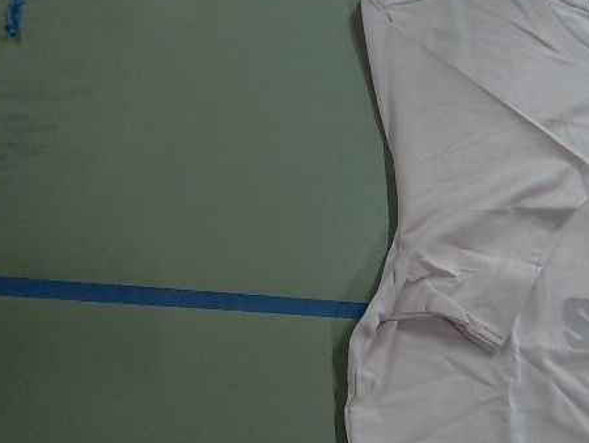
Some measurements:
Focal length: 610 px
Which is closest to the camera between the spot at x=496, y=55 and the spot at x=200, y=337?
The spot at x=200, y=337.
Say the depth of the spot at x=373, y=161. No need to be exact.
391 mm.
Would you say the spot at x=12, y=169 lies more than 700 mm from where the camera is?
No.
How far is the spot at x=151, y=110 from me, looking through this camera? No need to be exact.
374 mm.
Depth estimate for the spot at x=83, y=119, please. No need to be exact.
364 mm.
what's the real distance the spot at x=83, y=119 to the spot at x=12, y=169
No need to be exact.
47 mm.
